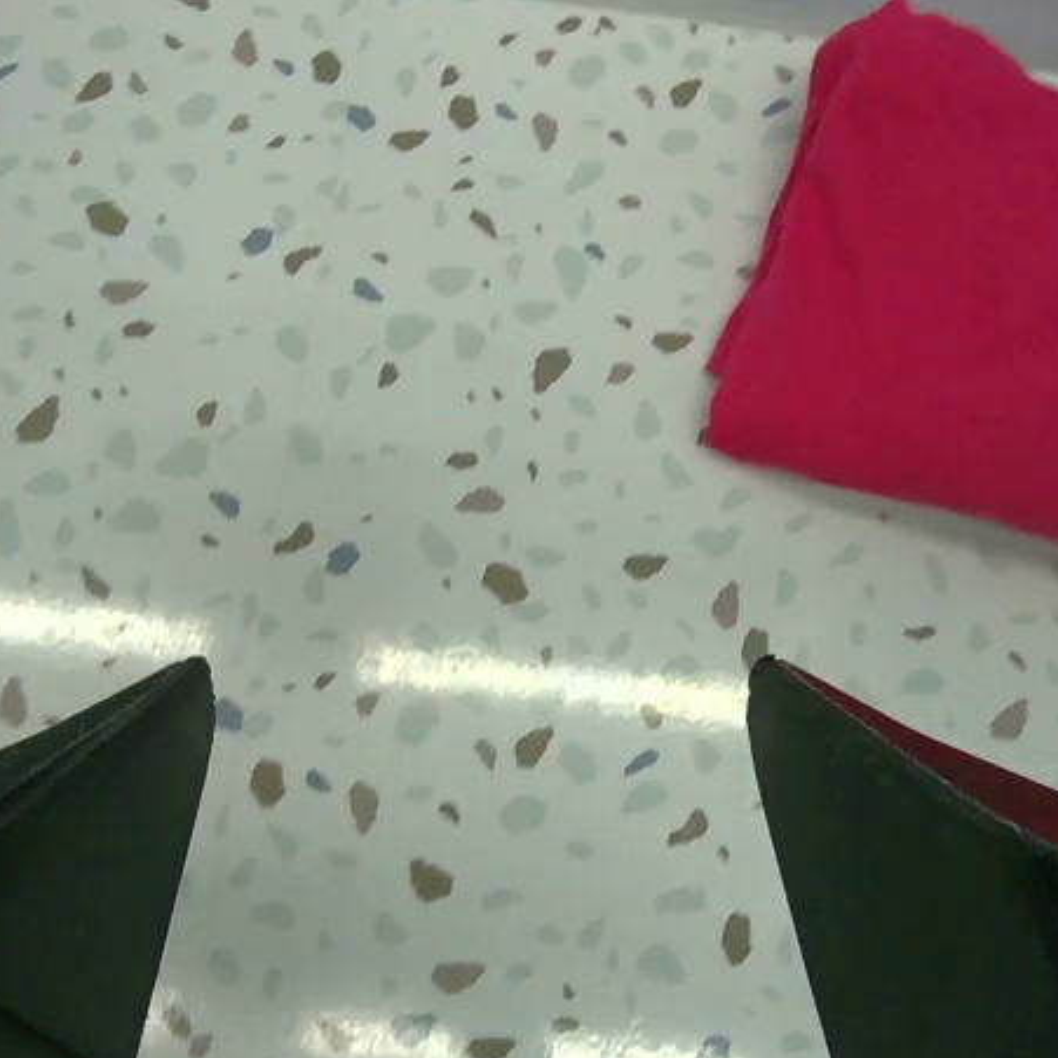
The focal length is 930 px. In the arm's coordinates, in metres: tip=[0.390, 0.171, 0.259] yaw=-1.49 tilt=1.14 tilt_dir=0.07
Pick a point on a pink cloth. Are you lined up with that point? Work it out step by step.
Pink cloth: at (972, 327)
Spot straight below the gripper: (464, 769)
Error right in the picture ~ 0.213 m
Error up in the picture ~ 0.183 m
Picture right, in the arm's axes = (cos(yaw), sin(yaw)) = (cos(-1.49), sin(-1.49)) = (0.081, -0.997)
Picture up, in the arm's axes = (-sin(yaw), cos(yaw)) = (0.997, 0.081)
Move = error right * picture right + error up * picture up = 0.213 * (0.081, -0.997) + 0.183 * (0.997, 0.081) = (0.200, -0.198) m
Target = tip + move = (0.390, 0.171) + (0.200, -0.198) = (0.590, -0.027) m
Length of the move = sqrt(0.200**2 + (-0.198)**2) = 0.281 m
Lined up (within 0.02 m)? 0.281 >= 0.02, so no
